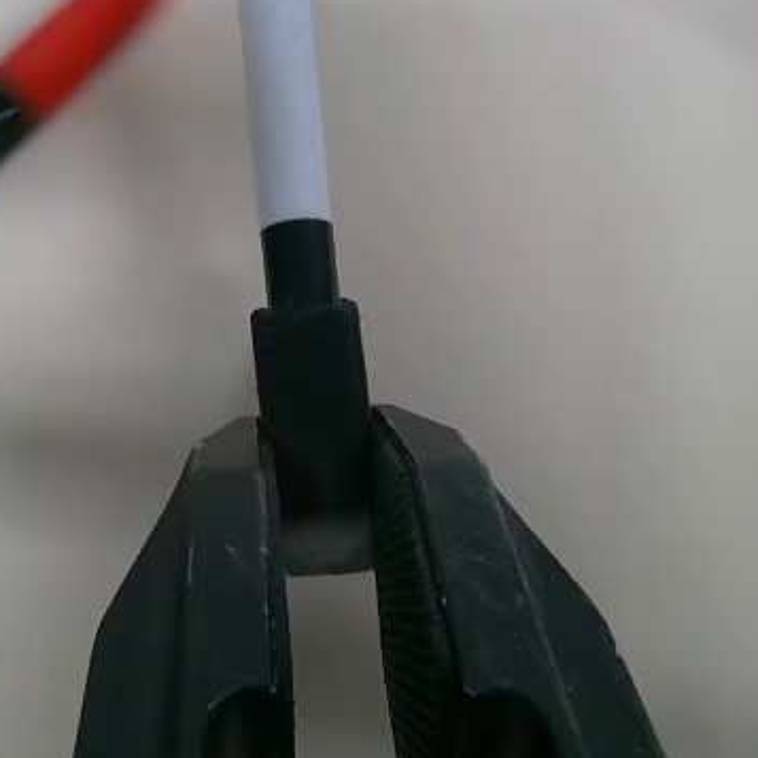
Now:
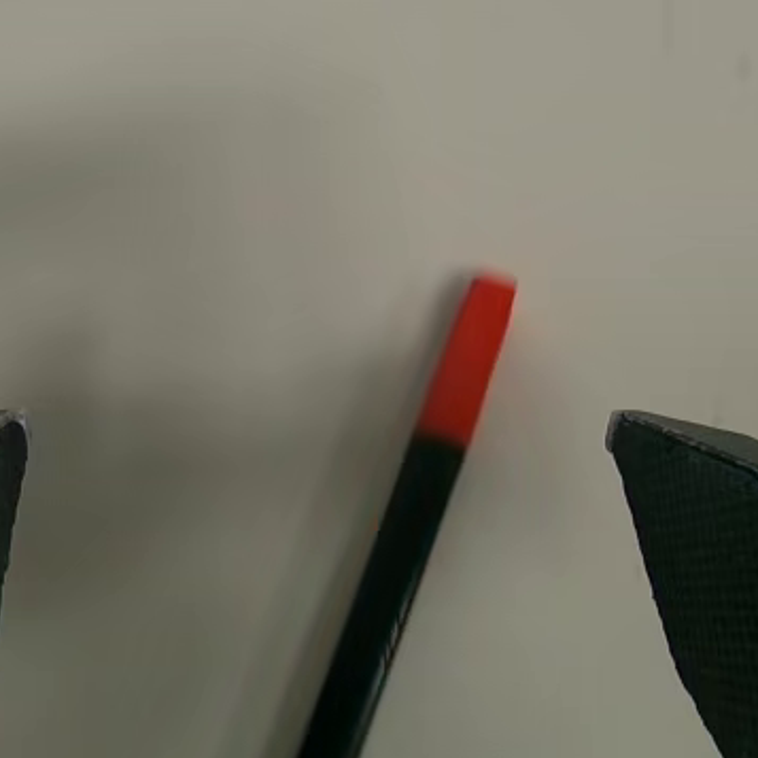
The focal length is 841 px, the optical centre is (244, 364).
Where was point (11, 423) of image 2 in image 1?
on the gripper
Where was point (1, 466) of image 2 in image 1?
on the gripper
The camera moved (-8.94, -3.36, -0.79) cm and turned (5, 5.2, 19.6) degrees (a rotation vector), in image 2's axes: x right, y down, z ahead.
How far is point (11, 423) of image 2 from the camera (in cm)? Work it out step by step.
In image 1: it moves with the camera, so can't triangulate
Estimated depth ≈ 10.0 cm
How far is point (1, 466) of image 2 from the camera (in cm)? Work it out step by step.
In image 1: it moves with the camera, so can't triangulate
Estimated depth ≈ 9.5 cm
